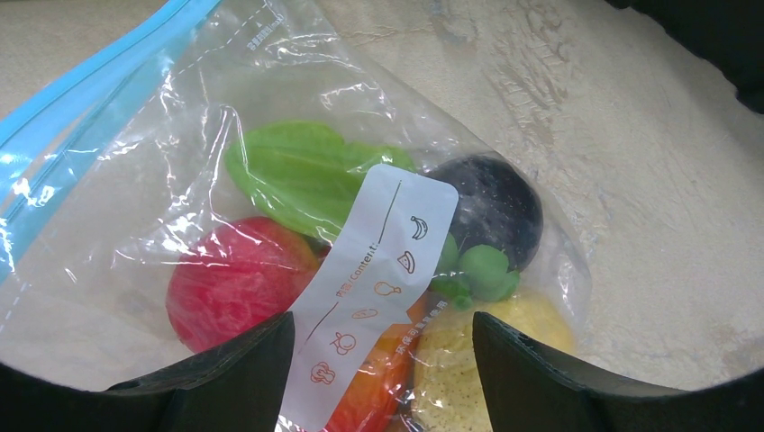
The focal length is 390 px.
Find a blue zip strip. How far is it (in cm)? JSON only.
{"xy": [27, 215], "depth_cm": 21.5}
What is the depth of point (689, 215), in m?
0.259
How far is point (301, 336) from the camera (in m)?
0.152
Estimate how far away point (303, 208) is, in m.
0.179
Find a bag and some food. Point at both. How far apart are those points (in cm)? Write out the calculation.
Bag: at (237, 155), depth ≈ 18.4 cm
Food: at (298, 170), depth ≈ 18.1 cm
Offset in the image plane ≈ 3.1 cm
Depth offset = 18.4 - 18.1 = 0.3 cm
Straight-line distance = sqrt(offset in the image plane^2 + depth offset^2) = sqrt(3.1^2 + 0.3^2) = 3.1 cm
